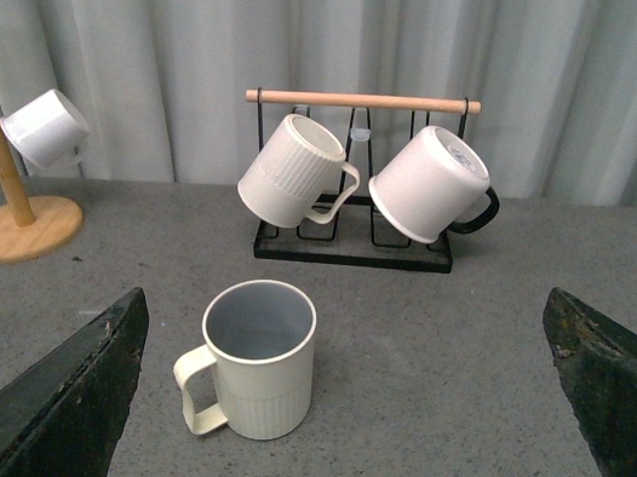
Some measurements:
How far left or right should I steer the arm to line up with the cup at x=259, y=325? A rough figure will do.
left by 4 cm
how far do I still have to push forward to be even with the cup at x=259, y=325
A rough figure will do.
22 cm
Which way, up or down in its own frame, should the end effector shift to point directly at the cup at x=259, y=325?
down
